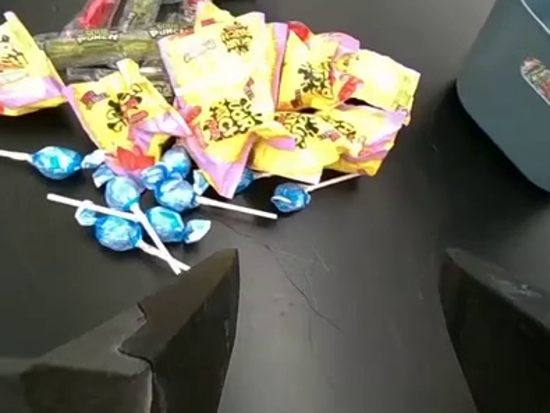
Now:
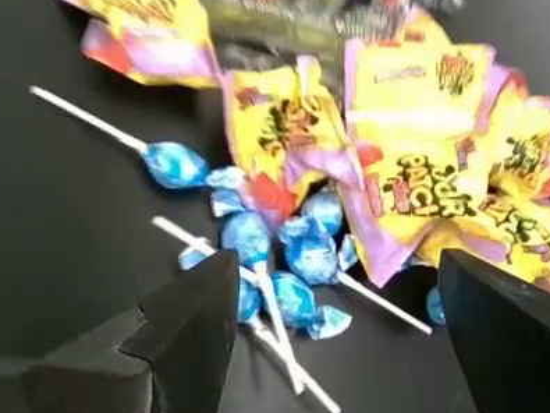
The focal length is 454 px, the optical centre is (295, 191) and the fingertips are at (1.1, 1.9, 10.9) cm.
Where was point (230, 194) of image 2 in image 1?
[104, 170]
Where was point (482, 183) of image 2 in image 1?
[270, 103]
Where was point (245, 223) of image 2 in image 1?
[115, 183]
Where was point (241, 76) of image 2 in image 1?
[79, 86]
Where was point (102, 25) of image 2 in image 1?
out of view
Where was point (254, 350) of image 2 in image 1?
[147, 263]
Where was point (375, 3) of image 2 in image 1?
[183, 7]
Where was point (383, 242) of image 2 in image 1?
[216, 165]
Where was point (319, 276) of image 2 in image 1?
[181, 202]
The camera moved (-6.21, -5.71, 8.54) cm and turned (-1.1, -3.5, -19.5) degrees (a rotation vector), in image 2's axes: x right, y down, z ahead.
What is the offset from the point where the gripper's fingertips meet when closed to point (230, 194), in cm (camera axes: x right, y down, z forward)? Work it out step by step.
Same point in image 1: (104, 170)
Lens distortion: small
Without the rotation = (104, 170) rotated by (1.1, 3.5, 19.5) degrees = (154, 105)
Disparity in y = 105 - 194 = -89 px
Pixels from centre = 105 - 191 = -86 px
Depth = (focal length · move down - pixels from centre · move ahead) / disparity = (454 · (-5.71) - (-86) · 8.54) / (-89) = (-2592.34 - (-734.44)) / (-89) = -1857.9 / (-89) = 20.9 cm
Right of the camera = (x - centre x) · depth / focal length = (230 - 295) · 20.9 / 454 = -3.0 cm
Down from the camera = (y - centre y) · depth / focal length = (194 - 191) · 20.9 / 454 = 0.1 cm
Offset = (right, down, depth) - fingertips = (-3.0, 0.1, 20.9) - (1.1, 1.9, 10.9) = (-4.1, -1.8, 10.0) cm
If I closed now, would that point be between the fingertips? no
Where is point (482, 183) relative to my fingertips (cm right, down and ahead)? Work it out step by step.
Same point in image 1: (270, 103)
Lens distortion: small
Without the rotation = (270, 103) rotated by (1.1, 3.5, 19.5) degrees = (330, 95)
Disparity in x = 330 - 482 = -152 px
Pixels from centre = 330 - 295 = 35 px
Depth = (focal length · move right - pixels from centre · move ahead) / disparity = (454 · (-6.21) - 35 · 8.54) / (-152) = (-2819.34 - 298.9) / (-152) = -3118.24 / (-152) = 20.5 cm
Right of the camera = (x - centre x) · depth / focal length = (482 - 295) · 20.5 / 454 = 8.4 cm
Down from the camera = (y - centre y) · depth / focal length = (183 - 191) · 20.5 / 454 = -0.4 cm
Offset = (right, down, depth) - fingertips = (8.4, -0.4, 20.5) - (1.1, 1.9, 10.9) = (7.3, -2.3, 9.6) cm
If I closed now, would that point be between the fingertips? no
